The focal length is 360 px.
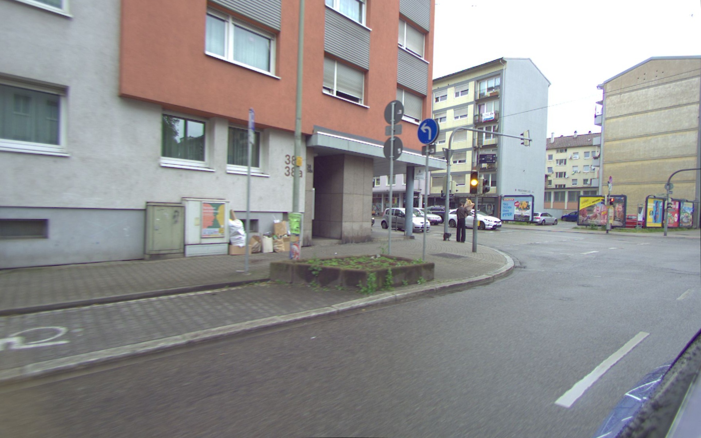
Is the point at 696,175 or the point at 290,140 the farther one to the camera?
the point at 696,175

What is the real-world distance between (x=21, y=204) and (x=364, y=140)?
937 centimetres

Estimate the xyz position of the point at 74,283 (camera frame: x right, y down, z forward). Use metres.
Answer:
(-4.42, 1.07, 5.91)

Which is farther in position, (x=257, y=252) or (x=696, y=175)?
(x=696, y=175)

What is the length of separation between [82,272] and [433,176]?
1811 inches

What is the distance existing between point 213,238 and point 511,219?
3791 centimetres

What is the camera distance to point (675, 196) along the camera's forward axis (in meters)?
34.3

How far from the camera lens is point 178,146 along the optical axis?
9664mm

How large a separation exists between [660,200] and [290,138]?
3811cm

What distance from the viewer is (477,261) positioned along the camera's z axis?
1054cm

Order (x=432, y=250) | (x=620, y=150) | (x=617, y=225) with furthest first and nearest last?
(x=620, y=150), (x=617, y=225), (x=432, y=250)

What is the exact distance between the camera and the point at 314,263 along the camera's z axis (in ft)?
22.3

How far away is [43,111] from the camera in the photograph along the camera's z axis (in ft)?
25.1

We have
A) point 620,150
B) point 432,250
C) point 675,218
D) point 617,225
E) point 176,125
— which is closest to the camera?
point 176,125

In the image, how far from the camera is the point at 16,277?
634 cm

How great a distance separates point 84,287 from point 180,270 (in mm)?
1720

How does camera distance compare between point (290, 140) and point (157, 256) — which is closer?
point (157, 256)

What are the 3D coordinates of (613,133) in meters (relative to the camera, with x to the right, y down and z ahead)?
(34.72, -10.17, 46.98)

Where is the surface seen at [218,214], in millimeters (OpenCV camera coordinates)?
(-3346, -21, 9513)

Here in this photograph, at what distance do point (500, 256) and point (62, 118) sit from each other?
12.6 meters

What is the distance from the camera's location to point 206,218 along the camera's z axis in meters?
9.30

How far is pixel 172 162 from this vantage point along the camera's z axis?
9.21 metres

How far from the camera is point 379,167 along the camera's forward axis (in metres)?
17.8
